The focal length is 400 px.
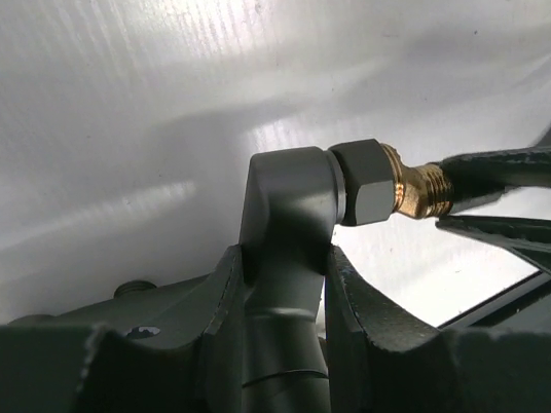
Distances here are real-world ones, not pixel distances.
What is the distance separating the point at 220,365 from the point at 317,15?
14.1cm

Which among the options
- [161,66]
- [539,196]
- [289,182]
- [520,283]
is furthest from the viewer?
[520,283]

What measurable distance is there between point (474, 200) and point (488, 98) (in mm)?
110

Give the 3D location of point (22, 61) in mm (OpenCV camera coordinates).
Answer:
(-84, -48, 134)

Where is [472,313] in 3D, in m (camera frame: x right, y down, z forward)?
(0.164, 0.090, 0.325)

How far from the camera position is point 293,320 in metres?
0.142

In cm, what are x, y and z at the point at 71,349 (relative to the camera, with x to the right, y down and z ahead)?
(-1.7, 1.2, 3.3)

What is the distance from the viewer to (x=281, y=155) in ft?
0.421

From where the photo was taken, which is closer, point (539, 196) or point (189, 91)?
point (189, 91)

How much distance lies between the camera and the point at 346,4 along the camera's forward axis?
164mm

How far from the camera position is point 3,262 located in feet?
0.536

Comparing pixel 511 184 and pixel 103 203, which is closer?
pixel 511 184

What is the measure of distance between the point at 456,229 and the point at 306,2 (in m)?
0.105

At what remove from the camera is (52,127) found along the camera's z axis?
147 mm

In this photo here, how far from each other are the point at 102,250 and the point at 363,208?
0.382ft

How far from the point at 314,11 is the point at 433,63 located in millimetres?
70

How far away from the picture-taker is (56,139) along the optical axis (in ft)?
0.488

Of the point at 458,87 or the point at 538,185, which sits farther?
the point at 458,87

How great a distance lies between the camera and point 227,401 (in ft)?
0.268

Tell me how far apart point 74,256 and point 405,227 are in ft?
0.588

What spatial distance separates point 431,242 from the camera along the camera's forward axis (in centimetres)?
25.9

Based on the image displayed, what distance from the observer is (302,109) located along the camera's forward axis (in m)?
0.179

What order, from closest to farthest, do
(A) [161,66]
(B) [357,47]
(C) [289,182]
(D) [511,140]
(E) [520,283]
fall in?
1. (C) [289,182]
2. (A) [161,66]
3. (B) [357,47]
4. (D) [511,140]
5. (E) [520,283]
